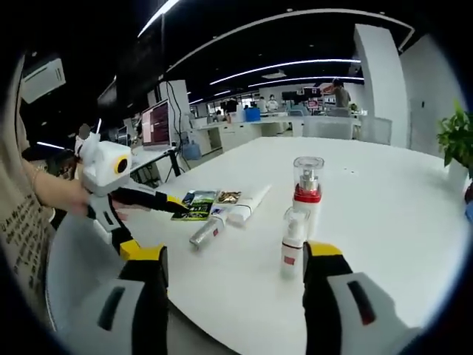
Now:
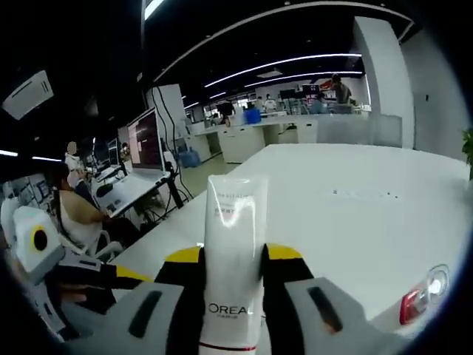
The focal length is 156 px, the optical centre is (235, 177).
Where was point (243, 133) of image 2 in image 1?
[242, 130]
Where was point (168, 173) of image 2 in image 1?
[174, 147]
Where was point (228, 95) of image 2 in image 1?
[233, 94]
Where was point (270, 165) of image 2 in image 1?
[254, 150]
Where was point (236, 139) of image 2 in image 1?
[235, 135]
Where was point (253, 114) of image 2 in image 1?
[253, 112]
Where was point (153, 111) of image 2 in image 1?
[166, 101]
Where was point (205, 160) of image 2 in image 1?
[206, 154]
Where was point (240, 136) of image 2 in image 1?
[239, 132]
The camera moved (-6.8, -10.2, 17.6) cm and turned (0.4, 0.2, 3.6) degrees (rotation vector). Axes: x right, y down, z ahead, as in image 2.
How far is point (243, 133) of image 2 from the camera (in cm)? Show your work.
Same point in image 1: (242, 130)
Lens distortion: small
With the camera's turn undone = (242, 130) rotated by (-0.4, -0.2, -3.6) degrees = (239, 131)
Shift in x = 239 - 243 = -4 px, too small to triangulate
Estimated depth: about 267.8 cm
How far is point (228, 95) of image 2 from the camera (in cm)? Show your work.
Same point in image 1: (233, 94)
Lens distortion: too large to triangulate
Estimated depth: about 505.3 cm
